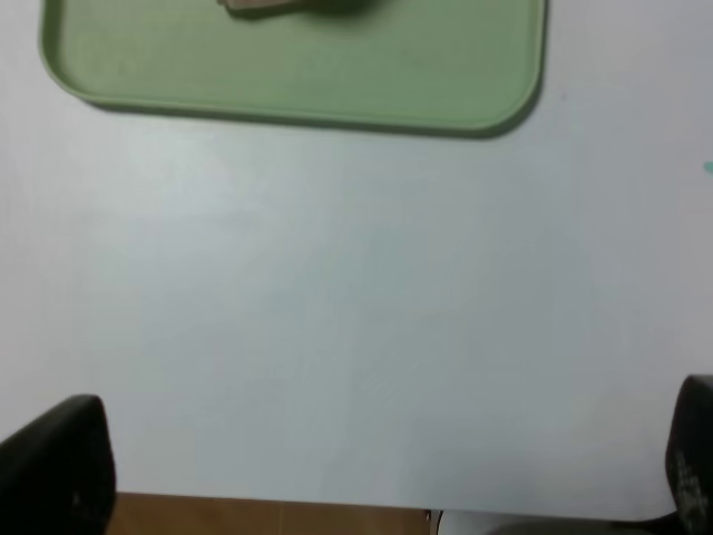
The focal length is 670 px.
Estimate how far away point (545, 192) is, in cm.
36.9
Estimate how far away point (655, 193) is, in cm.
36.6
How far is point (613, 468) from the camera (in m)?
0.360
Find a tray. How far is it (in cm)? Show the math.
Pixel: (302, 77)
Endpoints: (48, 68), (541, 68)
Apparent span = 541 - 48 = 493 px
Actual span ≈ 27.1 cm
Depth = focal length · actual span / apparent span = 670 · 27.1 / 493 = 36.8 cm
